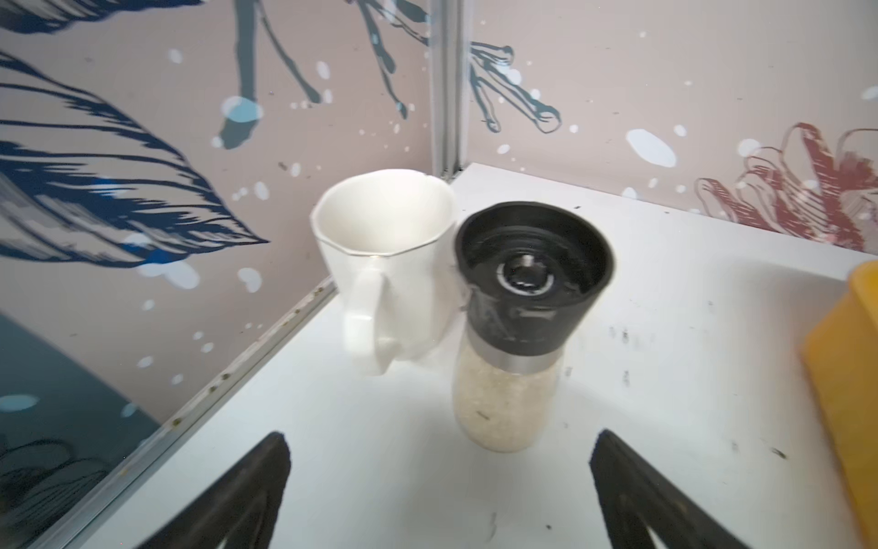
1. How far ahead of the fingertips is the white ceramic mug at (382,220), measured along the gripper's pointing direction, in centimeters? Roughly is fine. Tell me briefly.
15 centimeters more.
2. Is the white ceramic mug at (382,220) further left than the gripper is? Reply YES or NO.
YES.
